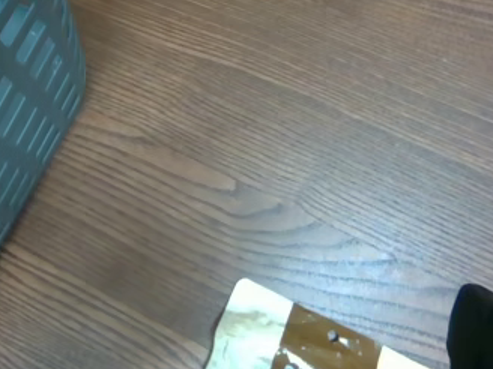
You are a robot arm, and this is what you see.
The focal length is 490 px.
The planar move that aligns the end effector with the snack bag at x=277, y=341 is 6.7 centimeters right and 21.1 centimeters down.
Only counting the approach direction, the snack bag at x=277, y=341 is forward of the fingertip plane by 18.0 centimeters.
